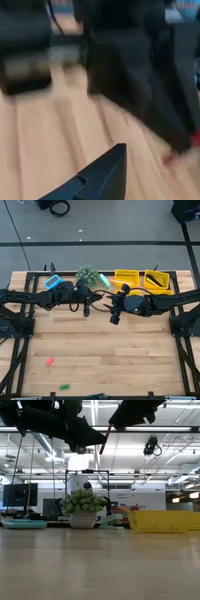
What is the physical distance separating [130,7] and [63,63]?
5.5 centimetres

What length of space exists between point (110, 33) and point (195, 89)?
0.063 m

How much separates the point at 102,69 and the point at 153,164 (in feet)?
0.957

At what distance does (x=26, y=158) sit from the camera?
39.6 cm

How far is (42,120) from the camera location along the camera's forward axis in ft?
1.480

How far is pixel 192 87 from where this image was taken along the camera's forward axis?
14.7 cm

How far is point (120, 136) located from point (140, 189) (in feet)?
0.341

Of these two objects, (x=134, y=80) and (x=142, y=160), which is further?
(x=142, y=160)

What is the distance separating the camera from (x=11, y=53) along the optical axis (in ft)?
0.474

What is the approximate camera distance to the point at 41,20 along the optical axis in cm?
13.8

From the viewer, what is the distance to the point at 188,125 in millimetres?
142

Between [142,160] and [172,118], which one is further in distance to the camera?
[142,160]

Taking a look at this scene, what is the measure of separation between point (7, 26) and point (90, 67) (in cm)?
4.9

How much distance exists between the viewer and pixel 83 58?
0.163 m

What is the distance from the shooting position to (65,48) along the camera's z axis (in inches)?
6.21

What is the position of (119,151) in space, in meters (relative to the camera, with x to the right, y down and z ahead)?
(0.007, 0.020, 0.095)

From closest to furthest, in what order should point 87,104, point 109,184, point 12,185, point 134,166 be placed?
point 109,184, point 12,185, point 134,166, point 87,104

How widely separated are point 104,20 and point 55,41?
32mm

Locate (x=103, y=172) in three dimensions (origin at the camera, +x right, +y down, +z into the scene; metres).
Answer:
(0.001, 0.022, 0.077)

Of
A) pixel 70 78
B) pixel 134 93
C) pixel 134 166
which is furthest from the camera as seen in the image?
pixel 70 78

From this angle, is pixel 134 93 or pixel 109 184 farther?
pixel 134 93

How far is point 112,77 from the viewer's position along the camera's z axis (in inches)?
6.37

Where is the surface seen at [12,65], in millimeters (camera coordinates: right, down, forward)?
(-47, -19, 147)
